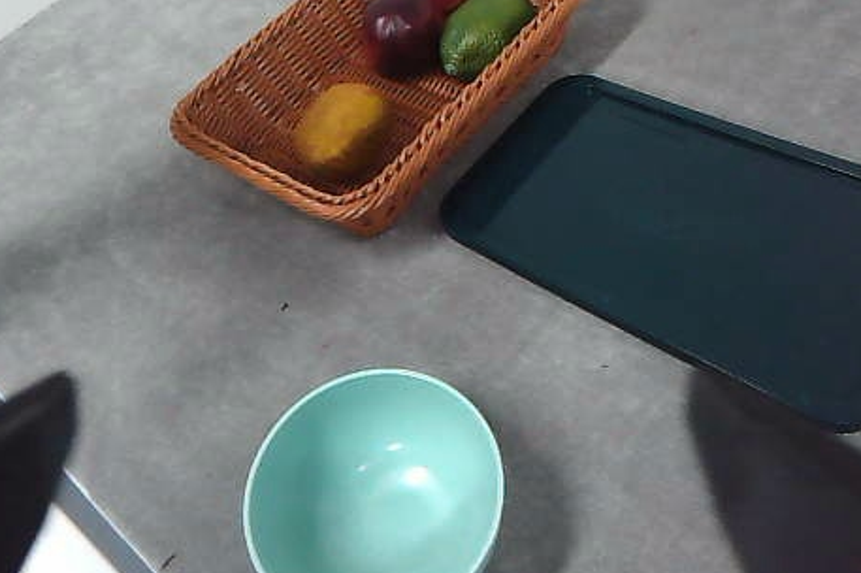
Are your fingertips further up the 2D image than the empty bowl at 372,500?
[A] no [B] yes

[B]

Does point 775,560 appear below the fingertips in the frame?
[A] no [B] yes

[B]

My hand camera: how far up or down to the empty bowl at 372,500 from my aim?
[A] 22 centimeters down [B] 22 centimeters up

[A]

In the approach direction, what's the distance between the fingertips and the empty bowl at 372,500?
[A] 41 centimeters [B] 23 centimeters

[B]

